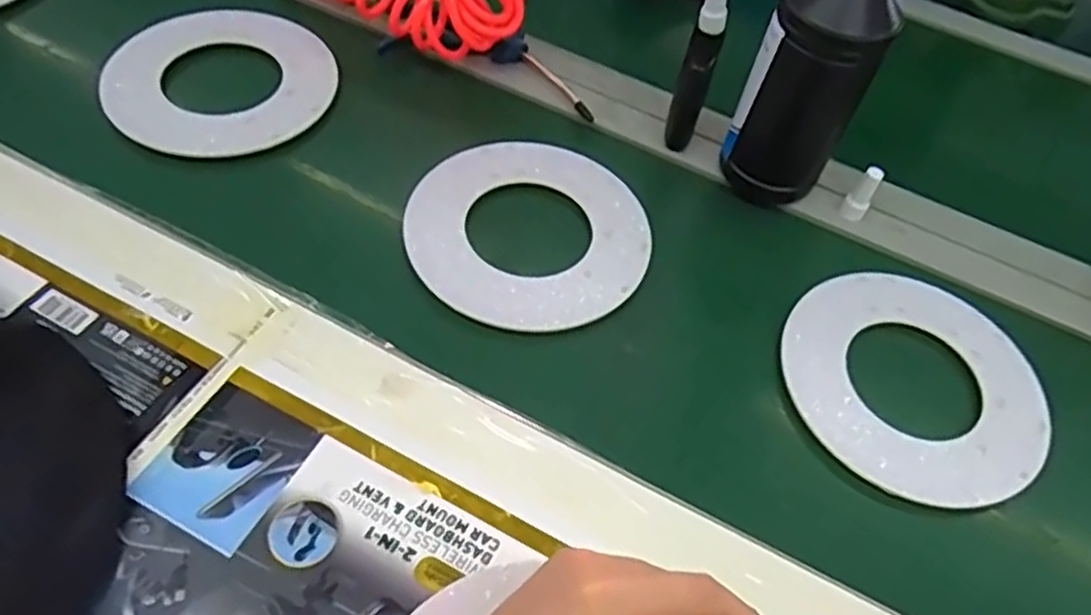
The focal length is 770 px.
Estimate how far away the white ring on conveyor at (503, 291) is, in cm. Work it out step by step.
Opposite edges: (402, 236), (651, 236)
Real size ≈ 19.9 cm
Size in pixels = 651 - 402 = 249 px
Depth = focal length * real size / size in pixels = 770 * 19.9 / 249 = 61.5 cm
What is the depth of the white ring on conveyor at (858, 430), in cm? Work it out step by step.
Opposite edges: (785, 386), (1043, 388)
Real size ≈ 19.3 cm
Size in pixels = sqrt((1043 - 785)^2 + (388 - 386)^2) = 258 px
Depth = focal length * real size / size in pixels = 770 * 19.3 / 258 = 57.6 cm
